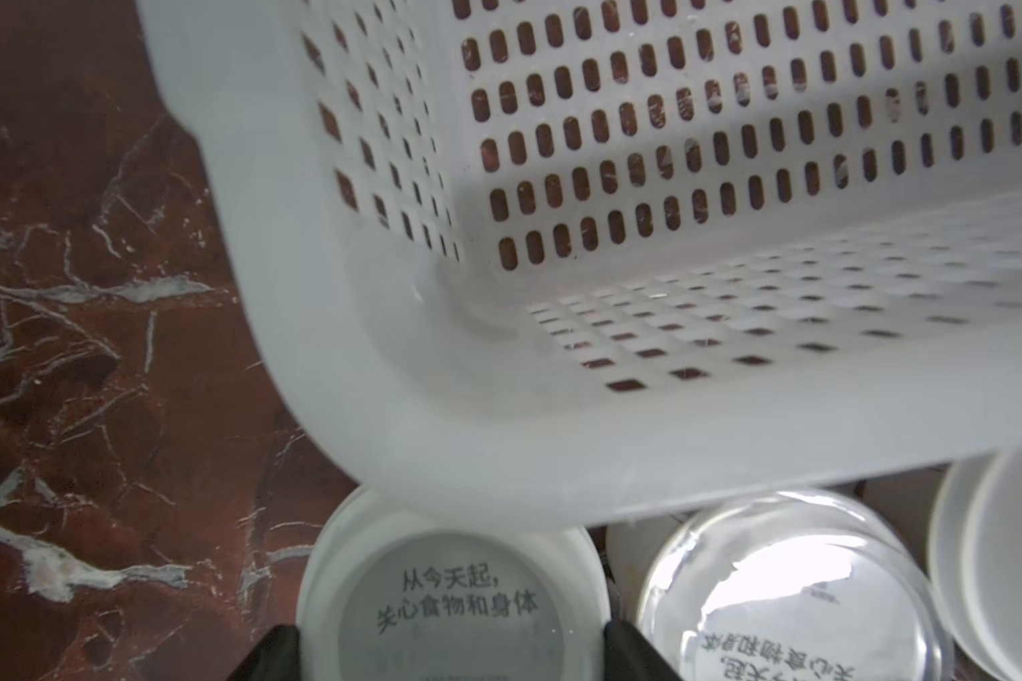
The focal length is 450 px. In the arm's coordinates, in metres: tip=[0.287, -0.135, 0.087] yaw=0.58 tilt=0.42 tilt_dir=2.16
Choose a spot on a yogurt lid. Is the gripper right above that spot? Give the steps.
Yogurt lid: at (452, 626)
Spot straight below the gripper: (449, 640)
Error right in the image ≈ 0.001 m
Error up in the image ≈ 0.003 m
Image right, in the arm's axes = (cos(yaw), sin(yaw)) = (cos(0.58), sin(0.58)) = (0.836, 0.548)
Image up, in the arm's axes = (-sin(yaw), cos(yaw)) = (-0.548, 0.836)
Move = error right × image right + error up × image up = 0.001 × (0.836, 0.548) + 0.003 × (-0.548, 0.836) = (-0.001, 0.003) m
Target = tip + move = (0.287, -0.135) + (-0.001, 0.003) = (0.286, -0.132) m
Distance to move = √((-0.001)² + 0.003²) = 0.003 m
Lined up (within 0.02 m)? 0.003 < 0.02, so yes
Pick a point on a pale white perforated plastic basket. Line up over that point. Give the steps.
Pale white perforated plastic basket: at (648, 248)
Spot straight below the gripper: (449, 640)
Error right in the image ≈ 0.069 m
Error up in the image ≈ 0.091 m
Image right, in the arm's axes = (cos(yaw), sin(yaw)) = (cos(0.58), sin(0.58)) = (0.836, 0.548)
Image up, in the arm's axes = (-sin(yaw), cos(yaw)) = (-0.548, 0.836)
Move = error right × image right + error up × image up = 0.069 × (0.836, 0.548) + 0.091 × (-0.548, 0.836) = (0.008, 0.114) m
Target = tip + move = (0.287, -0.135) + (0.008, 0.114) = (0.295, -0.021) m
Distance to move = √(0.008² + 0.114²) = 0.114 m
Lined up already (within 0.02 m)? 0.114 ≥ 0.02, so no
